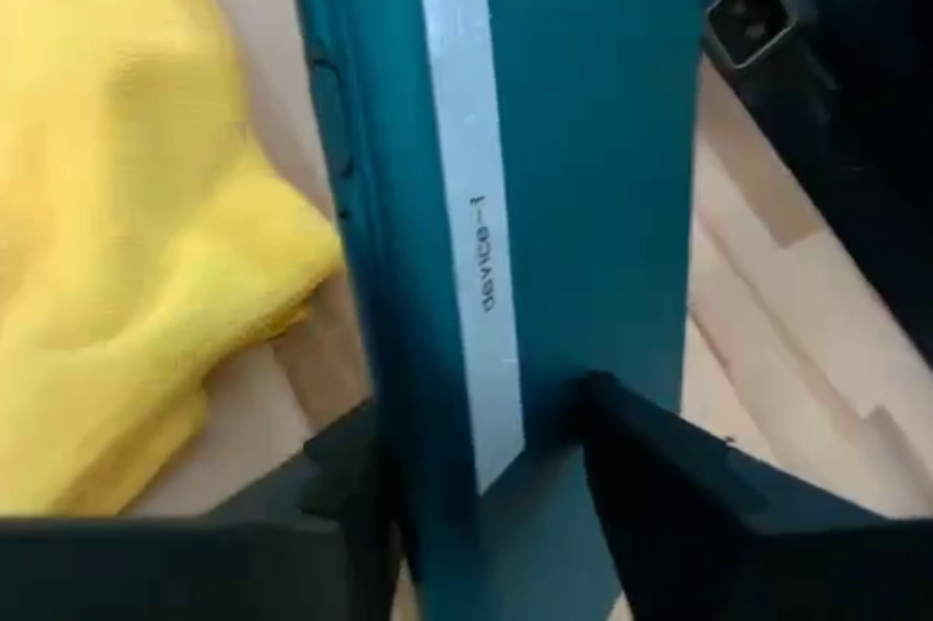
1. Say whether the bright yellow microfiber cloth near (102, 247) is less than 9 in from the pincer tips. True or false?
true
